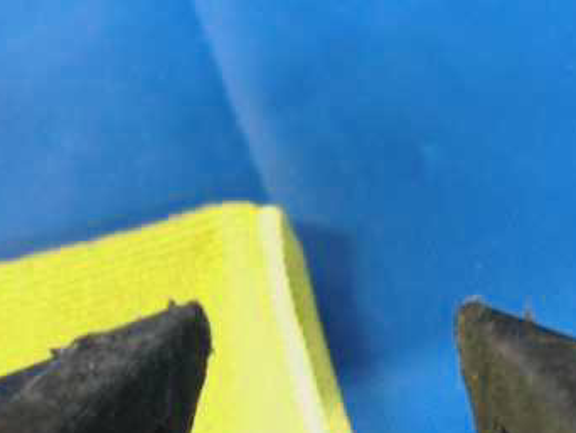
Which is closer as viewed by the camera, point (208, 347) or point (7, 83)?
point (208, 347)

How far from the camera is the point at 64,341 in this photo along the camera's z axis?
0.25 m

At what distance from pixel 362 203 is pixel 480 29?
5.6 centimetres

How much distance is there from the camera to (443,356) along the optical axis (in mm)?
254

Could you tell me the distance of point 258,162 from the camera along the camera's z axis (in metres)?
0.27

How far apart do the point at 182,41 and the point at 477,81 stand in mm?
74

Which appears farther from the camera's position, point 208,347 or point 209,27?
point 209,27

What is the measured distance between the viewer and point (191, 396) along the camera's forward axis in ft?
0.47

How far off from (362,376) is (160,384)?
133 mm

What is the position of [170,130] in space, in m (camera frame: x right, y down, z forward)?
(-0.028, -0.021, 0.268)

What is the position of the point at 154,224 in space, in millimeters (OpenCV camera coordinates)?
(-31, 2, 258)

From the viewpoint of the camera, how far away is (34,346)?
249 millimetres

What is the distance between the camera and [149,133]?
0.27m

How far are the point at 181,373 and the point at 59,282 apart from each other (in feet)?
0.40

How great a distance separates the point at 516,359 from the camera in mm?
125

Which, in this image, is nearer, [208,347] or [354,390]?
[208,347]

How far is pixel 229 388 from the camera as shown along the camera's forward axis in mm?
248

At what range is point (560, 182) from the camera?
268mm

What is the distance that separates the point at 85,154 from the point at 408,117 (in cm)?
7.9

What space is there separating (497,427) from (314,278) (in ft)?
0.41

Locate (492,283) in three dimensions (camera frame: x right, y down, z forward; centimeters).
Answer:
(4.9, 1.6, 26.0)
